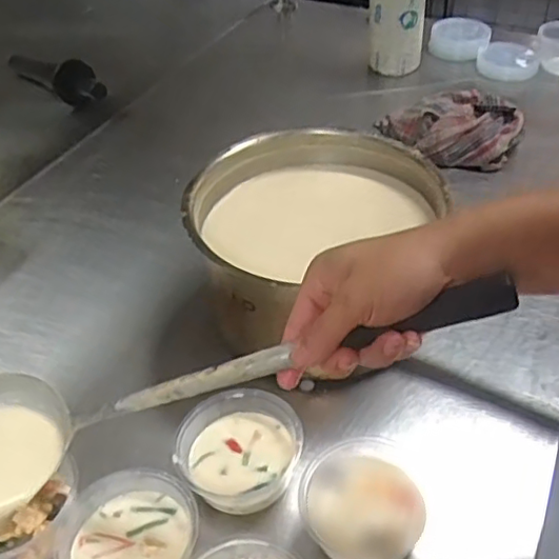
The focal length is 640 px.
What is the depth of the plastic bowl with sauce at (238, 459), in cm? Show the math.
Endpoints: (174, 451), (302, 451)
True size ~ 10.9 cm
Size in the image = 302 - 174 = 128 px
Distance from the camera = focal length * true size / size in the image = 640 * 10.9 / 128 = 54.5 cm
